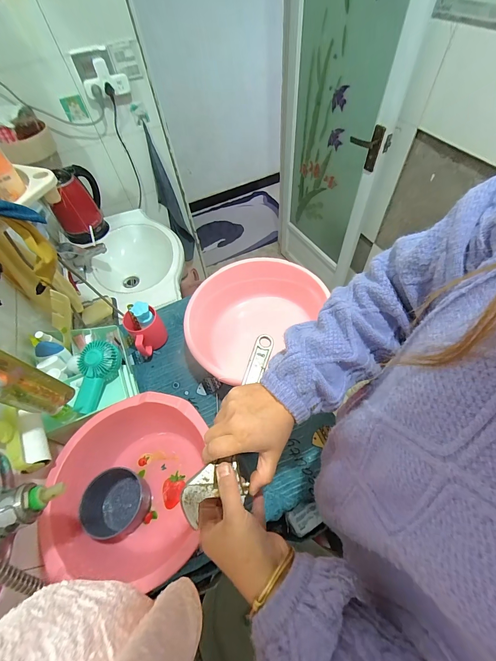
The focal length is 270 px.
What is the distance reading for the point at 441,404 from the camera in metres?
0.18

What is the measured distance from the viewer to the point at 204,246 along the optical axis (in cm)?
216.6

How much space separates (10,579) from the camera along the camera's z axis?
0.25 metres

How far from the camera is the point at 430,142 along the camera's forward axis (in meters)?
0.93

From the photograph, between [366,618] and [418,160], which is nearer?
[366,618]

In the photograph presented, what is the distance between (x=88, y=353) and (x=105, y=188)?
92.4 centimetres

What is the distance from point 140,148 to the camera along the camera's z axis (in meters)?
1.10

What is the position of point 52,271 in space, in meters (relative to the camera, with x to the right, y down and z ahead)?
(-0.321, -0.097, 0.451)

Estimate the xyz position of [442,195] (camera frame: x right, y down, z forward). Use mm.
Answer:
(701, -486, 990)

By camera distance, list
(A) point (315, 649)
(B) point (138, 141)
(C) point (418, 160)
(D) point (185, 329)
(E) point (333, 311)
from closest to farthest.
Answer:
(A) point (315, 649) < (E) point (333, 311) < (D) point (185, 329) < (C) point (418, 160) < (B) point (138, 141)

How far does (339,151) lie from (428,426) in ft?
4.23

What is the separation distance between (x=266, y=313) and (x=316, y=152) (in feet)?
3.01

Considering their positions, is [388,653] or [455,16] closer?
[388,653]

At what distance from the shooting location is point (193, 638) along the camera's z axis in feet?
0.72

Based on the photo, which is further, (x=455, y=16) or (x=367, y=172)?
(x=367, y=172)

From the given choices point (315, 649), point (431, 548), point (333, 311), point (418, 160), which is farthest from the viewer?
point (418, 160)

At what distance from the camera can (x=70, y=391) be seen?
0.45m

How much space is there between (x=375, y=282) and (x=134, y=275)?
97.2 cm

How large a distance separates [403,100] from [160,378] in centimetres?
111.4

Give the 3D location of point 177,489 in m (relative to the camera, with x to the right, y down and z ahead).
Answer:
(-0.140, 0.316, 0.545)

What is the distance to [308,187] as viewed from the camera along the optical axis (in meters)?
1.45

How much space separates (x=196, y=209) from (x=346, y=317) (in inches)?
91.74

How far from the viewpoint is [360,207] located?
1175 millimetres
